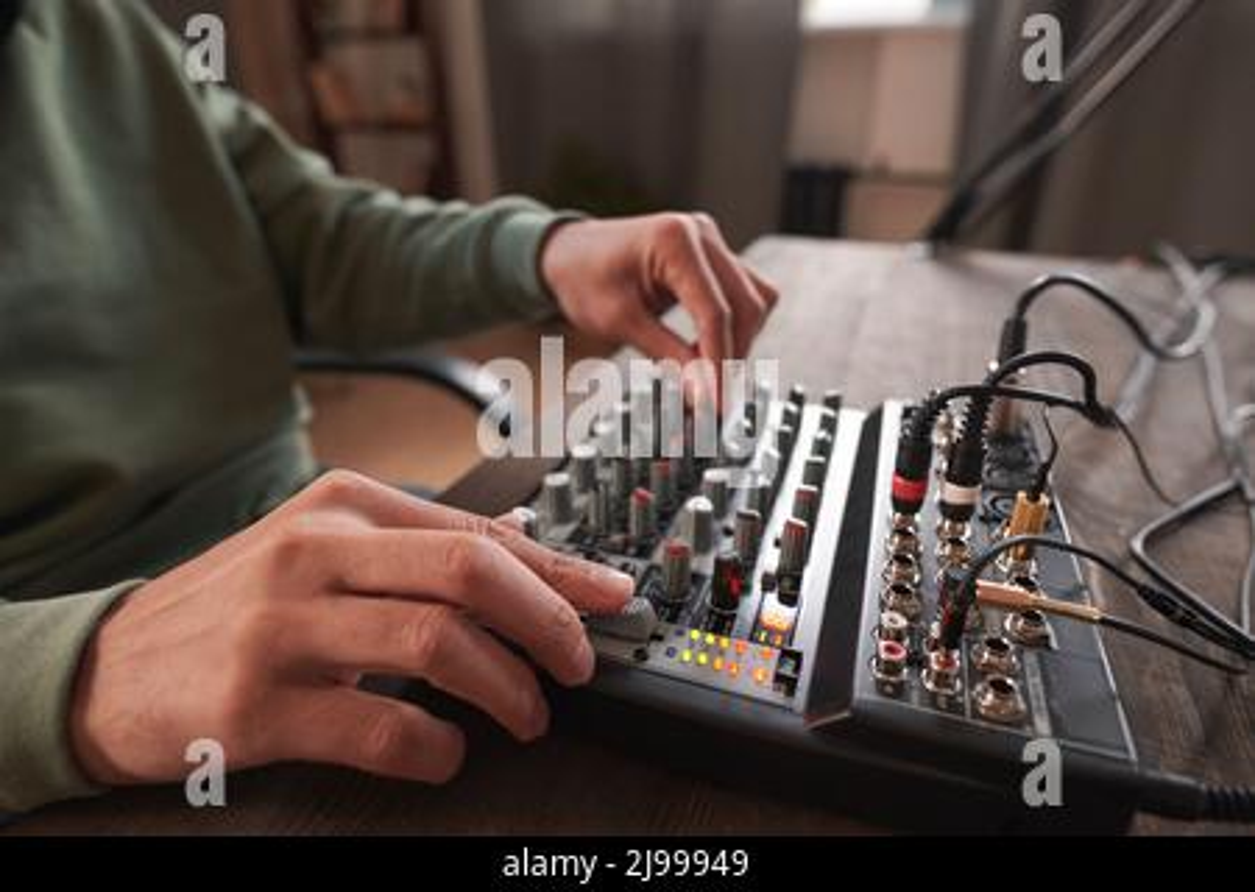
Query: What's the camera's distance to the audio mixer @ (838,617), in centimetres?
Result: 30.7 cm
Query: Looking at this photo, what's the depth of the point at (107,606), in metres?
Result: 0.285 m
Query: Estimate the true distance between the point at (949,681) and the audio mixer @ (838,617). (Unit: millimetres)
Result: 41 mm
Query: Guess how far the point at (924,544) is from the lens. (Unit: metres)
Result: 0.333 m
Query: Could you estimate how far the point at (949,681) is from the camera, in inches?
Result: 11.0 in
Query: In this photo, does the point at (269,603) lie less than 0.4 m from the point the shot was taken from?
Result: yes
